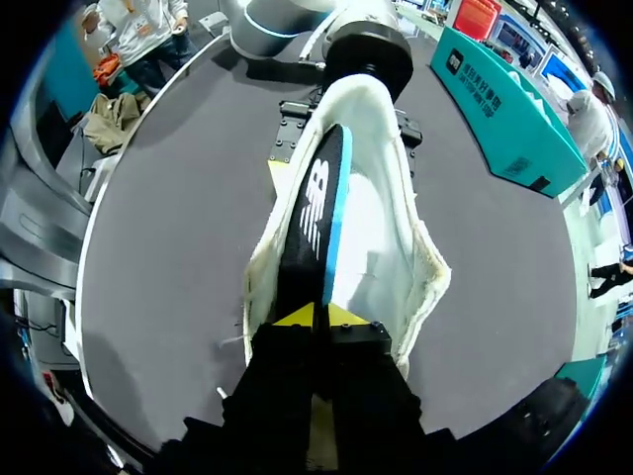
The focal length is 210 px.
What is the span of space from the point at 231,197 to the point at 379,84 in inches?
6.79

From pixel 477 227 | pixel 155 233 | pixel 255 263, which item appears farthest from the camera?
pixel 477 227

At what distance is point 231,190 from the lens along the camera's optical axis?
8.09 inches

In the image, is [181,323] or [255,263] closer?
[255,263]

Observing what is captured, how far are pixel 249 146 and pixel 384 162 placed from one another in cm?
17.1

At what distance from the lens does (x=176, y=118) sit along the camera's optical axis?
25.3 cm

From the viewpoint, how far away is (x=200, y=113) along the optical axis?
0.834ft

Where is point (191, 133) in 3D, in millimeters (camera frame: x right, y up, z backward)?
(-186, 136, -237)

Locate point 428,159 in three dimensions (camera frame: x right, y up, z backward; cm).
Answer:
(14.1, 8.9, -23.8)

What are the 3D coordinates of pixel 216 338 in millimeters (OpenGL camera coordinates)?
(-94, -100, -152)

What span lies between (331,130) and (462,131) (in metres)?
0.306

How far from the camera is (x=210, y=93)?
275 mm

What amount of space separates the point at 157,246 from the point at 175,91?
0.351m

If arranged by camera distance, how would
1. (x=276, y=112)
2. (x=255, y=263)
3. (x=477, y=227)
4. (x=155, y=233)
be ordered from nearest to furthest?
(x=255, y=263)
(x=155, y=233)
(x=477, y=227)
(x=276, y=112)

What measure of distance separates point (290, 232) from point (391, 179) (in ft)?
0.224

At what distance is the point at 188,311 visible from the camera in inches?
6.22

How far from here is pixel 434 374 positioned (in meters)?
0.147

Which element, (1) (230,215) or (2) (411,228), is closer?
(2) (411,228)

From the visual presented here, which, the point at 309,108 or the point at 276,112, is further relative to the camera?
the point at 276,112

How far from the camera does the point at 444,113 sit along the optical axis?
0.287m

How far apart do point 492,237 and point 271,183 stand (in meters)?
0.279

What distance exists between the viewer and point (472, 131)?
0.279m

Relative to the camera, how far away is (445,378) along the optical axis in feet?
0.472
